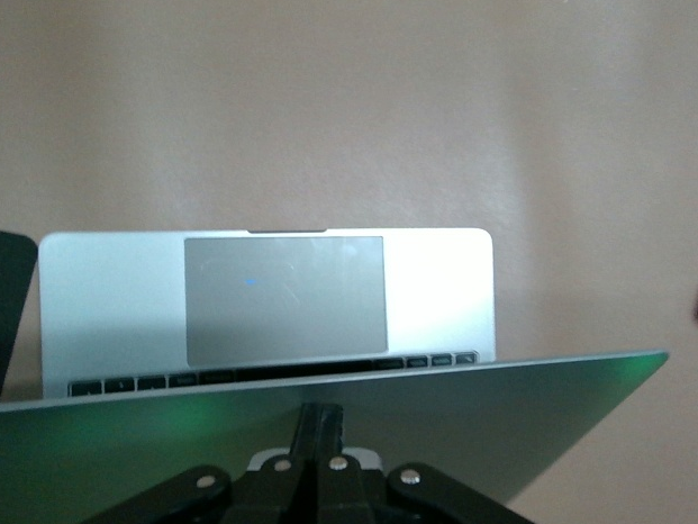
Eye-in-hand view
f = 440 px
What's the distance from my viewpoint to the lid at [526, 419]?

19.6 centimeters

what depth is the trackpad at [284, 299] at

29.8 centimeters

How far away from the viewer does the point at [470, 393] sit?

17.5 centimeters

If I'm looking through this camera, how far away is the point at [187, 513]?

9.9 centimeters

